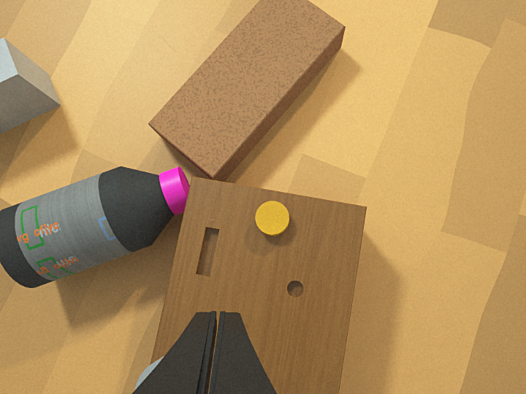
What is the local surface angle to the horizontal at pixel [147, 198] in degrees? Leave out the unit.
35
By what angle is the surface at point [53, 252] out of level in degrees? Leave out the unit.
35
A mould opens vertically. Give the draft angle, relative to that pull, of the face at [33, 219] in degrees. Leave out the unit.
77
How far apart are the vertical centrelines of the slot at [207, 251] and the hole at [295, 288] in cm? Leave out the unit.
6
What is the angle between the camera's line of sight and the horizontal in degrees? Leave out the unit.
79
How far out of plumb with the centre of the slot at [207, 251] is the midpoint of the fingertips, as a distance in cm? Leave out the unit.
4
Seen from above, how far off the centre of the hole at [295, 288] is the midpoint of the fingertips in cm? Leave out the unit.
2
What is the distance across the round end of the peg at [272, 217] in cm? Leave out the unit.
2
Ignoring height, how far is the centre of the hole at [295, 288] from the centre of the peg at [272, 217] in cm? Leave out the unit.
4
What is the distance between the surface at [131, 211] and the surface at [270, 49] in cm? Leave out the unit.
15
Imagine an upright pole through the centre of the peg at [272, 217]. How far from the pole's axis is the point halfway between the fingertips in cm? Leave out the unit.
4
